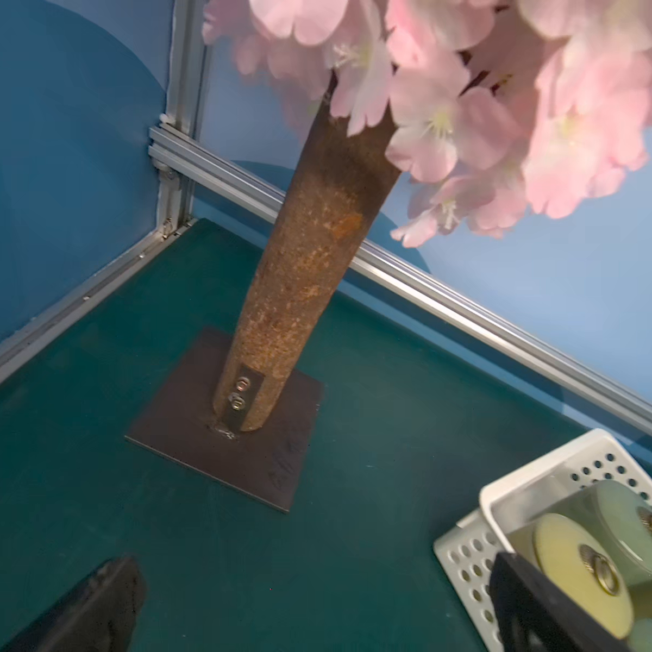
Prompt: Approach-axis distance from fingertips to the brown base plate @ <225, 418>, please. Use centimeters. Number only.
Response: 18

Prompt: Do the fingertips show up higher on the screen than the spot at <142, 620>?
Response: yes

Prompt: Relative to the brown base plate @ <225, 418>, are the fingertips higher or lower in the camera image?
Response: lower

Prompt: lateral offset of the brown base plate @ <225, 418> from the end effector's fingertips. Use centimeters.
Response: left 8

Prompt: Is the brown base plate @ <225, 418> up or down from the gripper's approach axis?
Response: down

